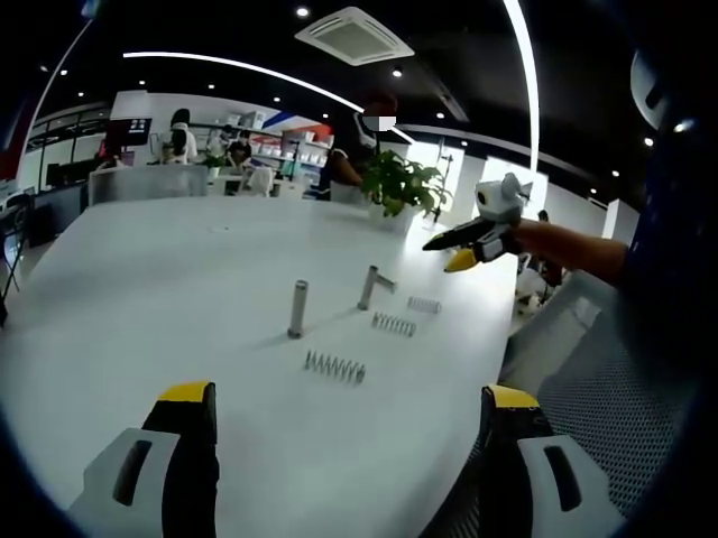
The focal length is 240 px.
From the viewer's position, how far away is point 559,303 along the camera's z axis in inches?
10.55

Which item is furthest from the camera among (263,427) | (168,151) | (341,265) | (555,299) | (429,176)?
(168,151)

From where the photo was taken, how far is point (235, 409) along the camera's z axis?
0.133 metres

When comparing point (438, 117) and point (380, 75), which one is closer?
point (380, 75)

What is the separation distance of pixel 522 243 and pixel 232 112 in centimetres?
608.6

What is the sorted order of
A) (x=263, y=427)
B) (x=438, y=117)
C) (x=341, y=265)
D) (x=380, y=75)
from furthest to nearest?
(x=438, y=117) → (x=380, y=75) → (x=341, y=265) → (x=263, y=427)

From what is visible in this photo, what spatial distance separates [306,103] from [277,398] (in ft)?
19.637

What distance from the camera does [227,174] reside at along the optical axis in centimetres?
315.2

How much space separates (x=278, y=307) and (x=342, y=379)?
0.124 meters

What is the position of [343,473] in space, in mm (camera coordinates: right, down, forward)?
(-7, 122, 110)

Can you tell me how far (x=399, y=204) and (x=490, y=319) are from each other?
0.625 m

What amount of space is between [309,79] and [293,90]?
3.305ft

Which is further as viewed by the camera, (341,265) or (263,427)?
(341,265)

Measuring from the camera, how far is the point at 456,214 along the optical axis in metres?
5.115

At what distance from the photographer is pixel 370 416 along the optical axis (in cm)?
15.9

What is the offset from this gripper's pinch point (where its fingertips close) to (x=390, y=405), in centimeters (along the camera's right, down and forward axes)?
(2.6, 4.7, 5.8)

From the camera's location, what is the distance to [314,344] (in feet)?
0.740

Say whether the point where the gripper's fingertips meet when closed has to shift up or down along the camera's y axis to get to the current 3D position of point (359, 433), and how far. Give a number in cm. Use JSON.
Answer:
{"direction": "down", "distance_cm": 5.2}

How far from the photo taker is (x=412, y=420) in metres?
0.160

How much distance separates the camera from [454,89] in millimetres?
2955

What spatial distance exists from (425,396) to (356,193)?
152.9 centimetres

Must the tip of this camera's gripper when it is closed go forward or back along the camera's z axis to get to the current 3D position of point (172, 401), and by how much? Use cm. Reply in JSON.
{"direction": "back", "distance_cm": 5.5}

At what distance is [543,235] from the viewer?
0.296 metres

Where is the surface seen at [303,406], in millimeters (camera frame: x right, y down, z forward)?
(-39, 96, 155)

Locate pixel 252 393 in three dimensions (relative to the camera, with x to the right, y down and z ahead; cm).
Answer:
(-7.7, 8.8, 15.1)

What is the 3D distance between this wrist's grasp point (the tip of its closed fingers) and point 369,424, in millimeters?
63

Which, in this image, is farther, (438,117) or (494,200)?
(438,117)
